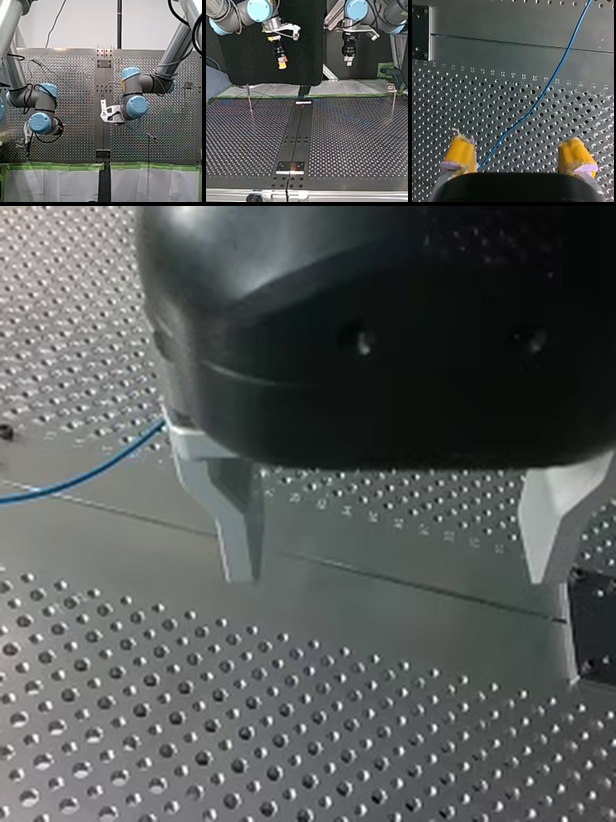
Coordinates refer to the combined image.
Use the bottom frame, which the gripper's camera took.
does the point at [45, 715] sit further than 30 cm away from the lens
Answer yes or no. yes
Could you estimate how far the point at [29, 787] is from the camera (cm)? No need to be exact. 40 cm
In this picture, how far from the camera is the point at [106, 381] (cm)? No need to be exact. 62 cm
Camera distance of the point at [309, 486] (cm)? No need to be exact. 59 cm
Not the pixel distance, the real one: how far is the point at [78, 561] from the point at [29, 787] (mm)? 147 mm
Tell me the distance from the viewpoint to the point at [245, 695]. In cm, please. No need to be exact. 46 cm
